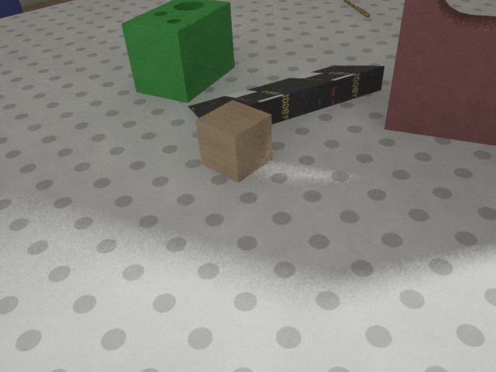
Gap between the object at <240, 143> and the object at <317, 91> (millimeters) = 8 mm
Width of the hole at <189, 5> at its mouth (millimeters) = 25 mm
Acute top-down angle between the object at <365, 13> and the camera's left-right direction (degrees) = 78°
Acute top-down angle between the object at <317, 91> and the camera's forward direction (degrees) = 64°
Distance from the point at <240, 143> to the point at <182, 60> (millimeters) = 111 mm
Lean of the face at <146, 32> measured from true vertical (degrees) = 0°
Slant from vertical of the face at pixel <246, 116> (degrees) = 90°
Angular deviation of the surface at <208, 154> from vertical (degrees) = 0°
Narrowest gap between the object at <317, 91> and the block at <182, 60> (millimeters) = 5 mm
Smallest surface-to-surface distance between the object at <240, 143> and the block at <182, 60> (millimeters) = 72 mm
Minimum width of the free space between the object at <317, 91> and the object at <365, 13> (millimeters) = 135 mm
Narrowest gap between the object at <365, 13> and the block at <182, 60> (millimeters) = 183 mm
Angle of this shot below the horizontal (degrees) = 38°
